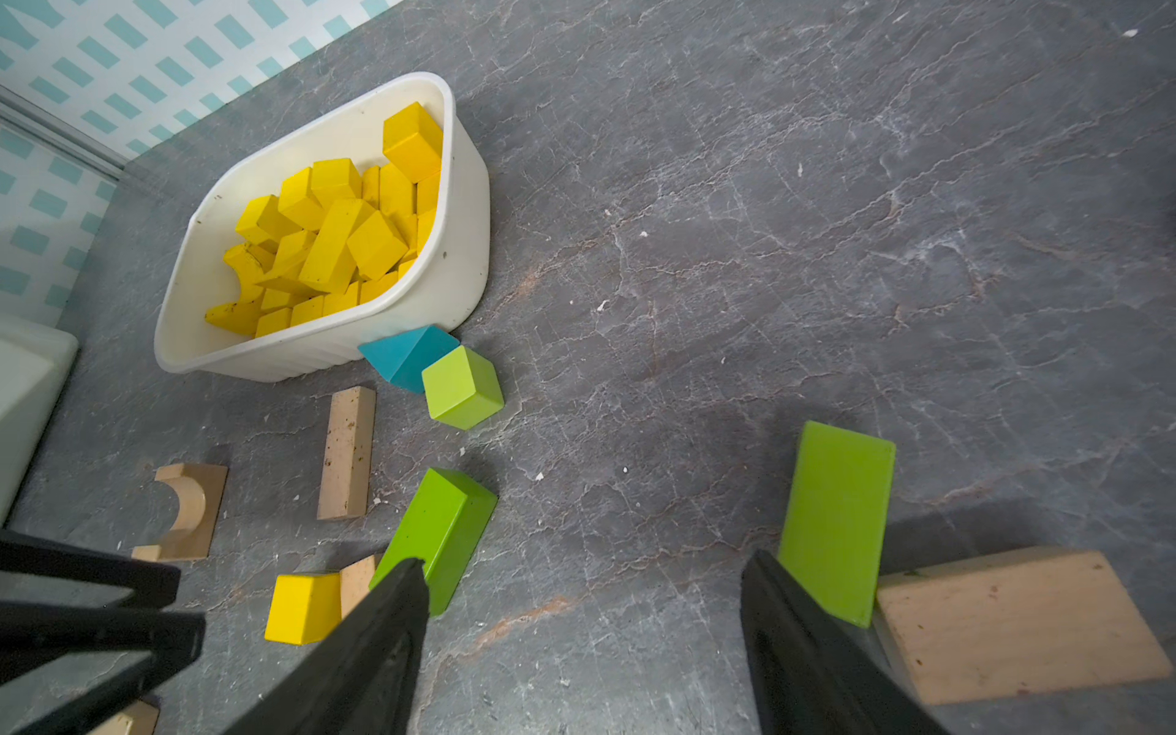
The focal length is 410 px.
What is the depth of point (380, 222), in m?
0.279
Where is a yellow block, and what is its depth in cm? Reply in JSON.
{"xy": [304, 608], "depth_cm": 21.3}
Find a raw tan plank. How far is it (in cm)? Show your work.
Location: (353, 404)
Edges: (324, 451), (369, 456)
Size in the image = √((369 - 324)² + (456 - 451)²) = 45 px
Actual size ≈ 2.9 cm
Distance = focal length · actual size / size in the image = 410 · 2.9 / 45 = 26.4 cm
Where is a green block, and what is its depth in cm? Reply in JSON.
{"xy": [839, 501], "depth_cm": 14.6}
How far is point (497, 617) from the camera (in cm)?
20.4
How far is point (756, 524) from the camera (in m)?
0.177
